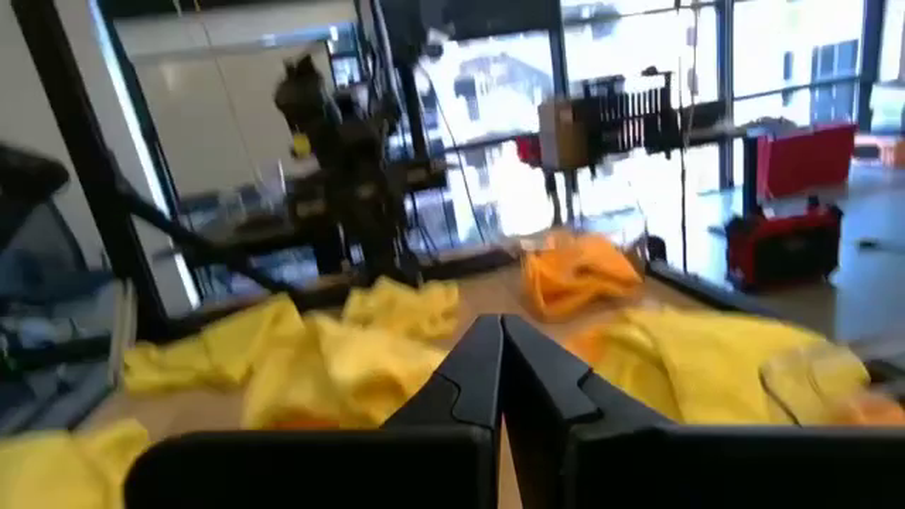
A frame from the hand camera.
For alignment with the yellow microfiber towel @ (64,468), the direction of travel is left.
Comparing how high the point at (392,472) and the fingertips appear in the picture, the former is lower.
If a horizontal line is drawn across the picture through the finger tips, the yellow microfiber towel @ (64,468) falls below it.
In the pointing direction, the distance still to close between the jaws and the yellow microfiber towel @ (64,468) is 150 millimeters.
